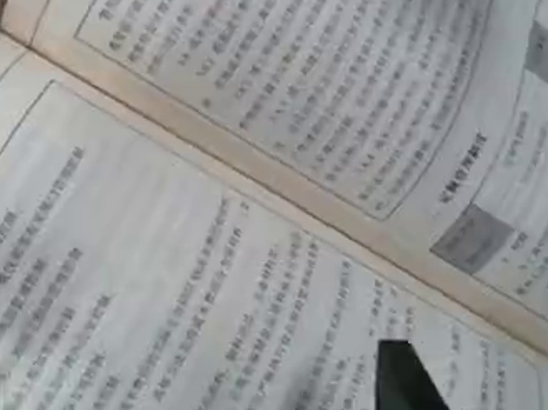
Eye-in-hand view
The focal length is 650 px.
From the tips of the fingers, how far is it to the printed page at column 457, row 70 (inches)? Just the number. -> 5.1
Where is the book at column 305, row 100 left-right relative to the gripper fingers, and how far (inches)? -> right: 1.3
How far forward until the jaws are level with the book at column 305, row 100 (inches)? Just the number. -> 2.2
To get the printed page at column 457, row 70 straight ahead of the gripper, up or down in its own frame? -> up
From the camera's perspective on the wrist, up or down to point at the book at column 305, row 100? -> up
